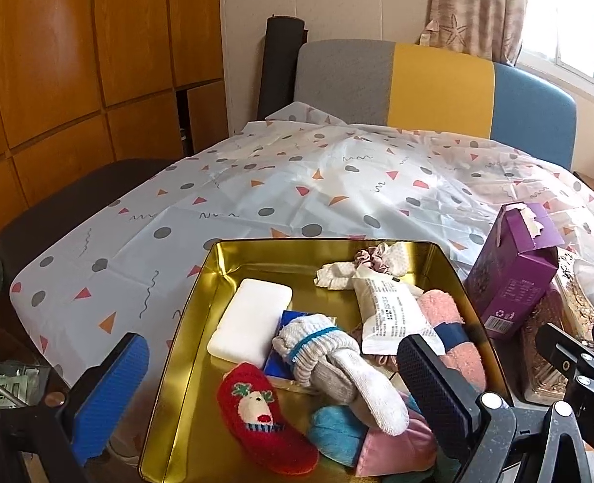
Prompt: Give a pixel on the white packet, and its distance along the optical axis in inches. Don't guess: give 'missing' if it isn't shown.
Response: (391, 310), 9.7 inches

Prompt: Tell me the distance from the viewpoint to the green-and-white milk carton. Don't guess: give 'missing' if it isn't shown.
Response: missing

Prompt: Where in the image can you see a purple carton? Don't guess: give 'missing' if it isn't shown.
Response: (513, 276)

Prompt: what depth is the surface at (230, 482) at
Response: 6.7 inches

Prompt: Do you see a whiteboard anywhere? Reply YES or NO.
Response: NO

